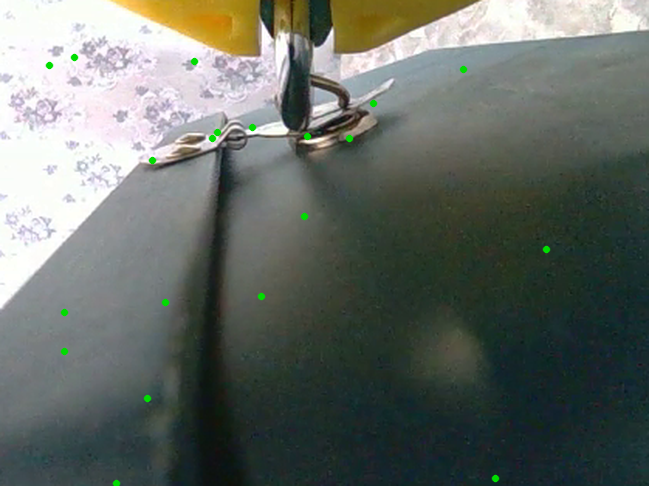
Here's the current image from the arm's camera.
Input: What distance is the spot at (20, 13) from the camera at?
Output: 58.0 centimetres
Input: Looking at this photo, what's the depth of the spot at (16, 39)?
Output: 58.1 centimetres
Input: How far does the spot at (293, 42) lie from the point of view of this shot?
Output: 7.6 centimetres
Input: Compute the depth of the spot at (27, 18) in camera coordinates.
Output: 58.1 centimetres
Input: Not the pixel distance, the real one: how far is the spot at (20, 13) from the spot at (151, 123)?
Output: 16.1 centimetres
